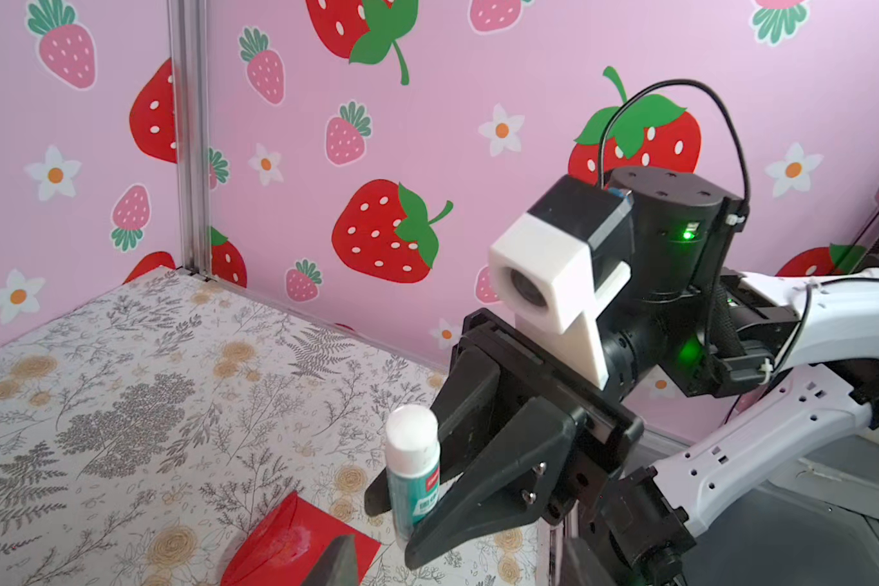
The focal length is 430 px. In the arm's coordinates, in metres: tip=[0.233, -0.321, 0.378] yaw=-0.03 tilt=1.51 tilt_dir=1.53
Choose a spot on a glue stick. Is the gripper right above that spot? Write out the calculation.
Glue stick: pixel (413, 467)
Spot straight below the gripper: below the image
Offset right in the image ≈ -0.011 m
Offset up in the image ≈ 0.046 m
Image right, in the arm's axes = (cos(yaw), sin(yaw)) = (cos(-0.03), sin(-0.03)) = (1.000, -0.030)
Image up, in the arm's axes = (-sin(yaw), cos(yaw)) = (0.030, 1.000)
Move = offset right × image right + offset up × image up = -0.011 × (1.000, -0.030) + 0.046 × (0.030, 1.000) = (-0.010, 0.046) m
Target = tip + move = (0.233, -0.321) + (-0.010, 0.046) = (0.223, -0.275) m
Length of the move = √((-0.010)² + 0.046²) = 0.047 m
Lined up (within 0.02 m)? 0.047 ≥ 0.02, so no
